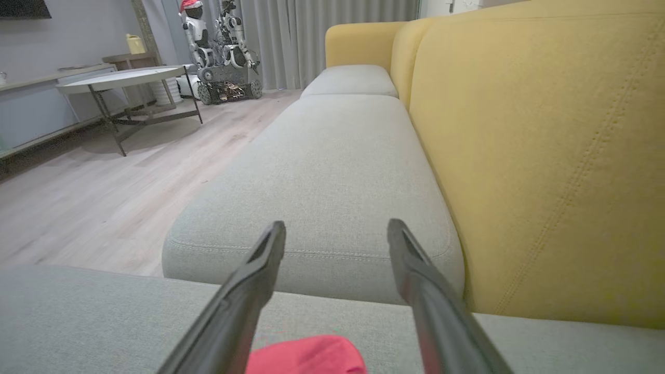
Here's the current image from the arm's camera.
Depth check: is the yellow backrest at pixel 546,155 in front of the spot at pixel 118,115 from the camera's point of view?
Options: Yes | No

Yes

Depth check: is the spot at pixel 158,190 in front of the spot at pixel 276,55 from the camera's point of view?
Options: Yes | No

Yes

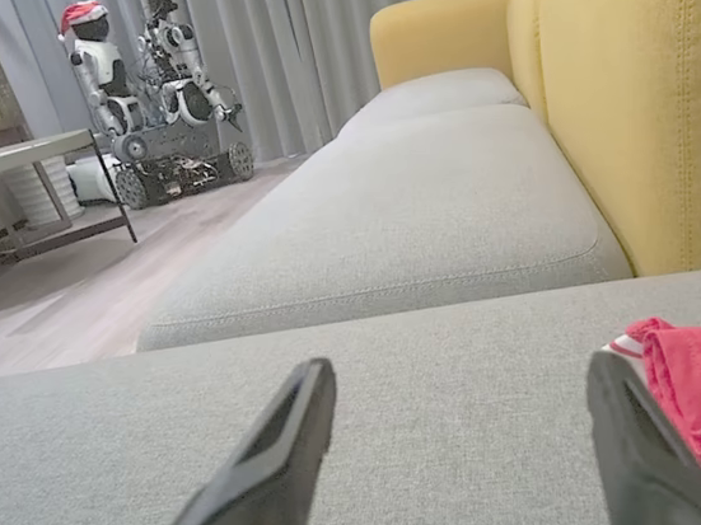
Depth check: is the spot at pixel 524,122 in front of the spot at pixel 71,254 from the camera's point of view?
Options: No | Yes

Yes

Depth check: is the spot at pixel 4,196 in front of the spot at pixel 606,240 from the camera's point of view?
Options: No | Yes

No

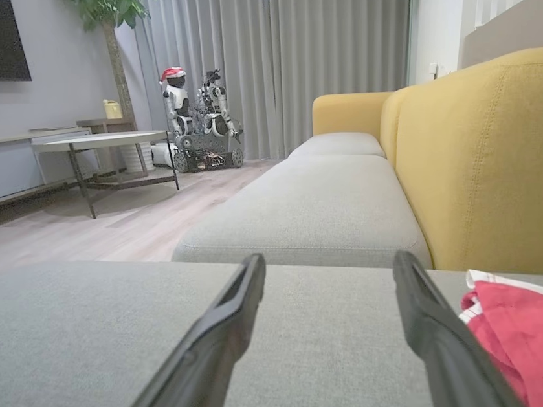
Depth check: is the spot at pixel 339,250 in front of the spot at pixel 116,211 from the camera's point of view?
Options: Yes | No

Yes

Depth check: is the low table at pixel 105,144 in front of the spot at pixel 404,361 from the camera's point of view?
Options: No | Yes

No

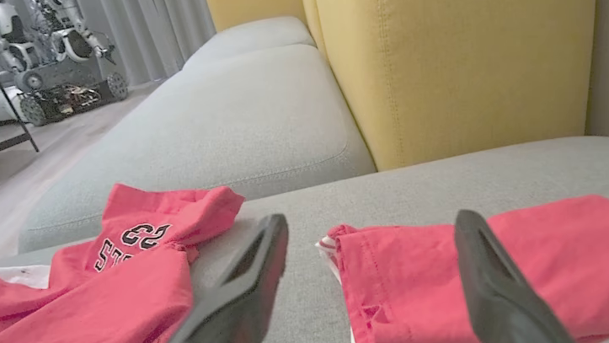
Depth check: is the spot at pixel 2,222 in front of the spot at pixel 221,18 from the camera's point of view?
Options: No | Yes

Yes

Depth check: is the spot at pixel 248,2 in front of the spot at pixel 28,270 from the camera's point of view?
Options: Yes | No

No

